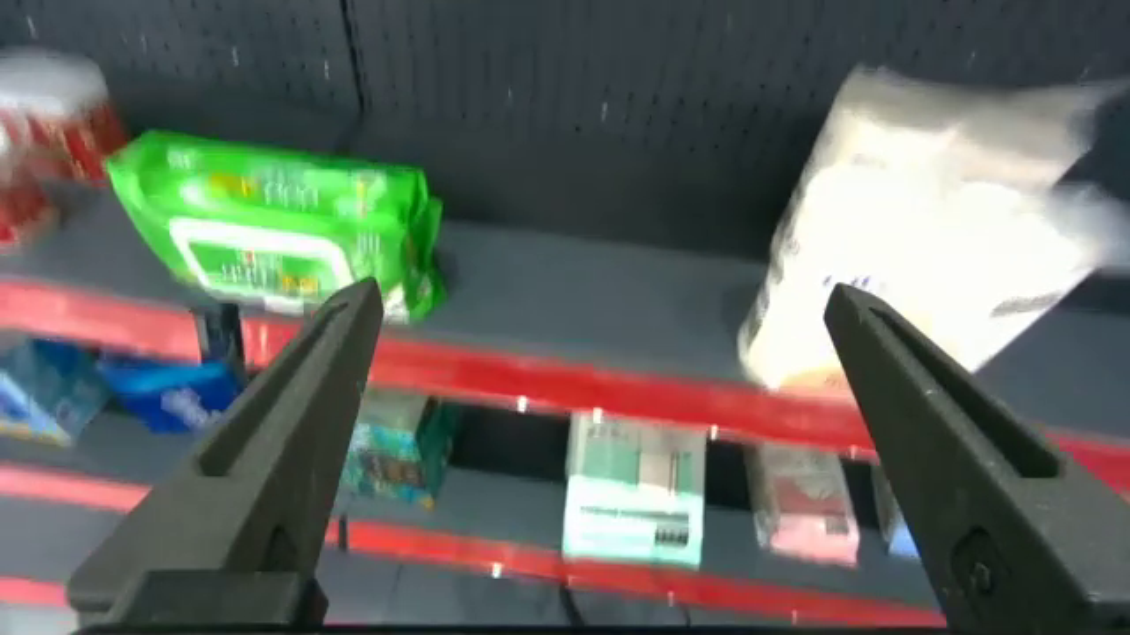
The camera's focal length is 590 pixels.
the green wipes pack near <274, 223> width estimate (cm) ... 10.9
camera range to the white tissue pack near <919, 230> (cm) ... 30.6
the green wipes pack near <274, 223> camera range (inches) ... 14.3
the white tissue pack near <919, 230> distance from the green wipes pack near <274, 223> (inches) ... 14.7
